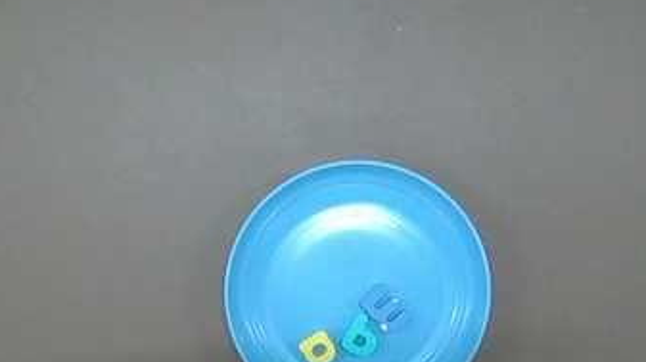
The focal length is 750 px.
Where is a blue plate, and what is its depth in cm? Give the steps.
Pixel: (357, 284)
Edge pixels: (225, 292), (489, 292)
Size in pixels = 489 − 225 = 264 px
True size ≈ 19.7 cm
Depth = focal length × true size ÷ size in pixels = 750 × 19.7 ÷ 264 = 56.0 cm
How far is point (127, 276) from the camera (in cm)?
58.2
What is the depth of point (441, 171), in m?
0.569
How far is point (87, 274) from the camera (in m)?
0.583
